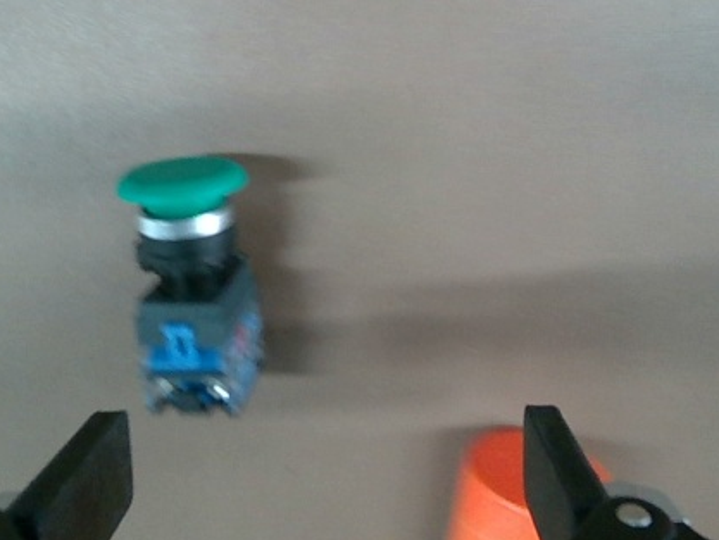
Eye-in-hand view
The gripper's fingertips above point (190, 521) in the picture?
yes
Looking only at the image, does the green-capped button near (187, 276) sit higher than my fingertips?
yes
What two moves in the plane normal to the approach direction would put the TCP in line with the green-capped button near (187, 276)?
left 4.6 cm and up 2.7 cm
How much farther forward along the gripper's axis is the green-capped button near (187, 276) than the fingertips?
4.0 cm
